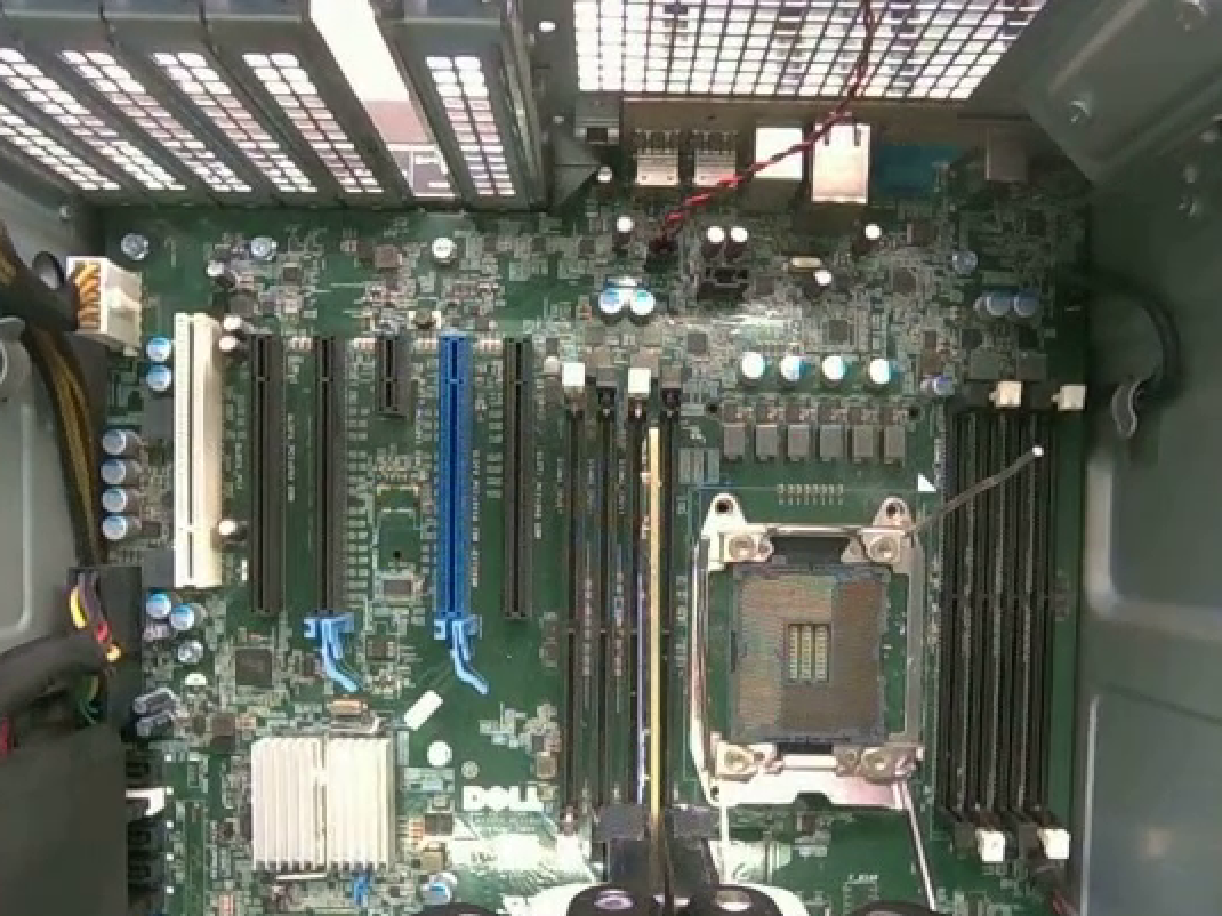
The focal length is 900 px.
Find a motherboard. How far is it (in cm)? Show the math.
Position in the image: (544, 531)
Edge pixels: (146, 614), (1077, 559)
Size in pixels = √((1077 - 146)² + (614 - 559)²) = 933 px
Actual size ≈ 30.4 cm
Distance from the camera = focal length × actual size / size in pixels = 900 × 30.4 / 933 = 29.3 cm
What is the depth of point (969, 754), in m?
0.297
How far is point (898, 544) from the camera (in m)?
0.295
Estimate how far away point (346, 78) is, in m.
0.208
